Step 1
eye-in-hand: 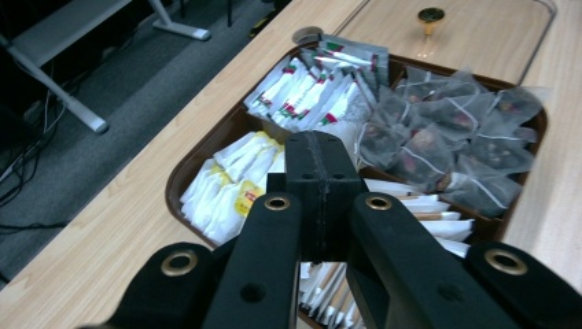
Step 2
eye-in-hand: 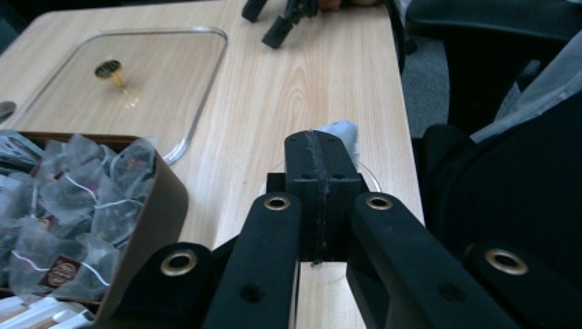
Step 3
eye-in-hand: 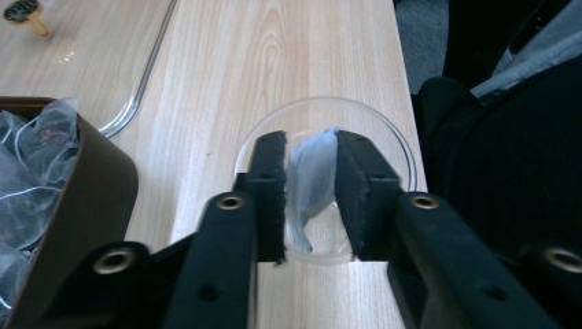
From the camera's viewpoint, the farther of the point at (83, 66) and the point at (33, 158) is the point at (83, 66).
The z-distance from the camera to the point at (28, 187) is 15.5 cm.
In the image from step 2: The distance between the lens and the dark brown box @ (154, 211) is 22.2 cm.
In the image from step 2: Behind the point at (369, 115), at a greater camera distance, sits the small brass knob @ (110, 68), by 4.9 cm.
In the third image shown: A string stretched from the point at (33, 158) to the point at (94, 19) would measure 22.1 cm.
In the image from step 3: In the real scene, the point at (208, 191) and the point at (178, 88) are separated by 10.7 cm, point to point.
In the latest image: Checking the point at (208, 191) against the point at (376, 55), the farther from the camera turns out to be the point at (376, 55).
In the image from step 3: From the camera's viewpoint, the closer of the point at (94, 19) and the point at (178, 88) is the point at (178, 88).
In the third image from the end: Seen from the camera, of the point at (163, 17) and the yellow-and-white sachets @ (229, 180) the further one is the point at (163, 17).
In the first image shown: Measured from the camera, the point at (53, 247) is 33.7 cm away.
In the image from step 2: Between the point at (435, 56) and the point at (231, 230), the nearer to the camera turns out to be the point at (231, 230).
